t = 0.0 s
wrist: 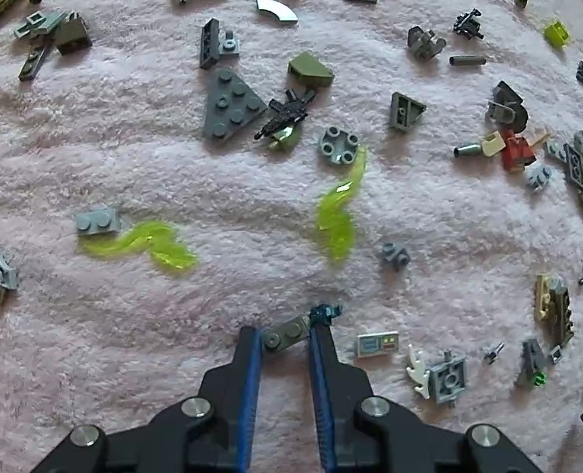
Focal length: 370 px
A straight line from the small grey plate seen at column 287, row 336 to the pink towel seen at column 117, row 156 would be seventy-four millimetres long.
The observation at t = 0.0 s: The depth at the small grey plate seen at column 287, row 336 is one hundred one millimetres.
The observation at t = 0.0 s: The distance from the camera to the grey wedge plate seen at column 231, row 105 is one hundred five millimetres.
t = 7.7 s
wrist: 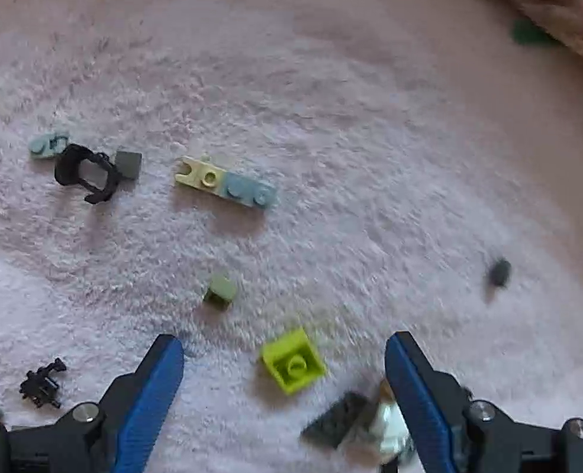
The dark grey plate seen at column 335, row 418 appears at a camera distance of one hundred twenty-two millimetres.
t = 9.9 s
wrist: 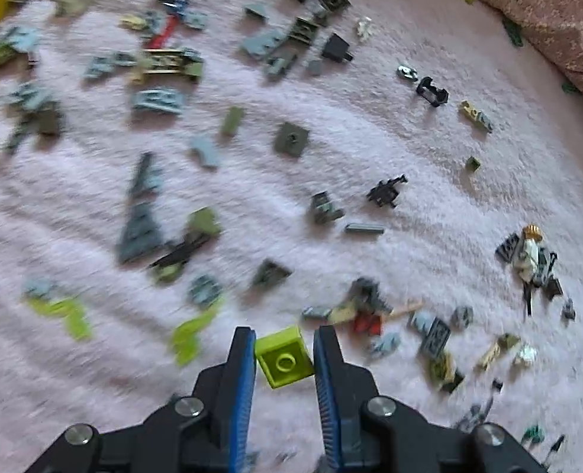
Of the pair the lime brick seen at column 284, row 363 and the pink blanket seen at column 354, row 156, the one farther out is the pink blanket.
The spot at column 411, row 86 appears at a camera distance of one hundred ninety-four millimetres.
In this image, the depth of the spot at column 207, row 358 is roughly one hundred sixty-six millimetres.
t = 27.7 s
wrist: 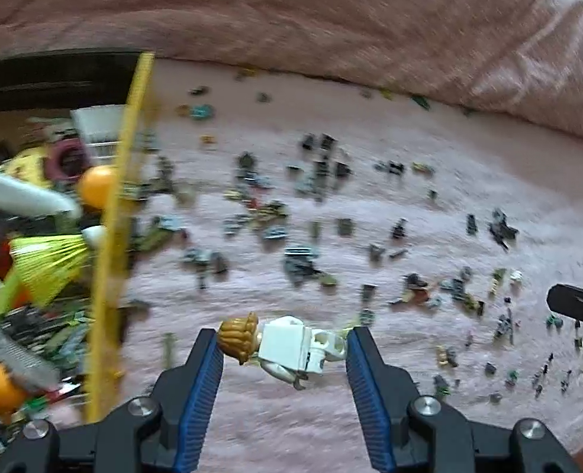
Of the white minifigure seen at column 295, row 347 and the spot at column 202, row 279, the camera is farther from the spot at column 202, row 279.
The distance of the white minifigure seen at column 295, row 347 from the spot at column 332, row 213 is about two hundred fifty-seven millimetres.
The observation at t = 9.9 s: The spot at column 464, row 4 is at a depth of two hundred two millimetres.
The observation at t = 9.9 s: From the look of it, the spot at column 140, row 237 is one hundred fifty-nine millimetres from the camera.
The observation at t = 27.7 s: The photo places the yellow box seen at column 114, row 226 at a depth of two hundred sixty-five millimetres.
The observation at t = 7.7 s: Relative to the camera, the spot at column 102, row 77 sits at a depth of ninety-three millimetres.
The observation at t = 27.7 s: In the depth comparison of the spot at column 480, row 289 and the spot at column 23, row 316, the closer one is the spot at column 23, row 316.
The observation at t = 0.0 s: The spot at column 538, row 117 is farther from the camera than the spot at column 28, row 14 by twenty-eight millimetres.
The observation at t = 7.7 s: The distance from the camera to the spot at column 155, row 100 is ninety-seven millimetres.
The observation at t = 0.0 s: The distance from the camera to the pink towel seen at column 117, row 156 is one hundred millimetres.
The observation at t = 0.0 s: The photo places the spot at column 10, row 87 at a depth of ninety-five millimetres.
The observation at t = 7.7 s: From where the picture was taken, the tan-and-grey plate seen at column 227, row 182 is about one hundred four millimetres away.
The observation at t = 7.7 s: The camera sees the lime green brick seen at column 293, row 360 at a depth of one hundred thirteen millimetres.
